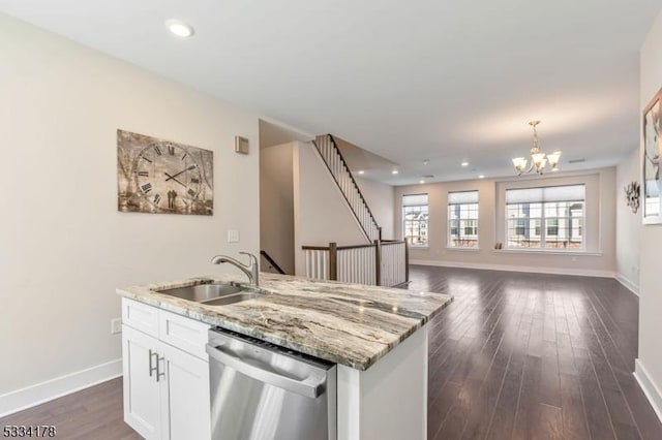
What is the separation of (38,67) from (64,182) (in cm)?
83

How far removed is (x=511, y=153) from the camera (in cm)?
589

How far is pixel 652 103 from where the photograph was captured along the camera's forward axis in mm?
2139

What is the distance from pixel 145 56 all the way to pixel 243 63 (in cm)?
80

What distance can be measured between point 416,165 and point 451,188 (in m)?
3.05

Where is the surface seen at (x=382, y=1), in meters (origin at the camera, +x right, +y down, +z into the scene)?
(0.32, -1.38, 1.93)

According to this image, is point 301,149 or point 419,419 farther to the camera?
point 301,149

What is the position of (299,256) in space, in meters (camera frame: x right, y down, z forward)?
(-0.48, 0.56, 4.64)

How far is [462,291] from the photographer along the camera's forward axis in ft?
19.3

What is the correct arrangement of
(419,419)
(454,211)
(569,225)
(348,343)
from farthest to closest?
1. (454,211)
2. (569,225)
3. (419,419)
4. (348,343)

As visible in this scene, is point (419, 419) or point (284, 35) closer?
point (419, 419)

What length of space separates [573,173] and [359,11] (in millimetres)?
8375

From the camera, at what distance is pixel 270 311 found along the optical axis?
56.6 inches

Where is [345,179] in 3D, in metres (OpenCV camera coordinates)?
(0.30, -0.80, 6.03)

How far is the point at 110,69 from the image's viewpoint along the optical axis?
8.42ft

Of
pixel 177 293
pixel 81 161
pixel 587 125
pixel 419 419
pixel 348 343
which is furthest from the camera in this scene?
pixel 587 125

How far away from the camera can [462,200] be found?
372 inches

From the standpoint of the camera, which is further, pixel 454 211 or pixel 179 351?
pixel 454 211

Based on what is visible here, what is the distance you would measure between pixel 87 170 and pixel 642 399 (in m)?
4.52

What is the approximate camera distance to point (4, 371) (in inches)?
81.4

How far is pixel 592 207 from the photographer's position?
7.67 meters

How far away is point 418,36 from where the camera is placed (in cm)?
229

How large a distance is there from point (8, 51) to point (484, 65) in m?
3.61
